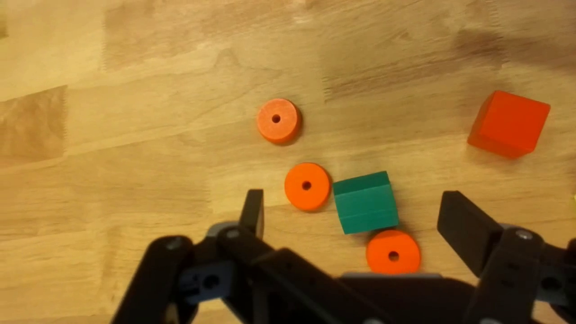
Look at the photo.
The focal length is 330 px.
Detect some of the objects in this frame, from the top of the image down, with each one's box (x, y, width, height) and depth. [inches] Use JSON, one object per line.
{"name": "red cube", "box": [468, 90, 82, 68], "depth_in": 8.2}
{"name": "orange wooden disc", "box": [256, 99, 45, 45], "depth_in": 10.8}
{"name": "orange wooden disc", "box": [284, 163, 47, 48], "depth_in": 10.3}
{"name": "green hexagonal block", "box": [333, 171, 66, 63], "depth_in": 8.5}
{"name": "orange wooden disc", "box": [366, 230, 55, 44], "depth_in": 9.4}

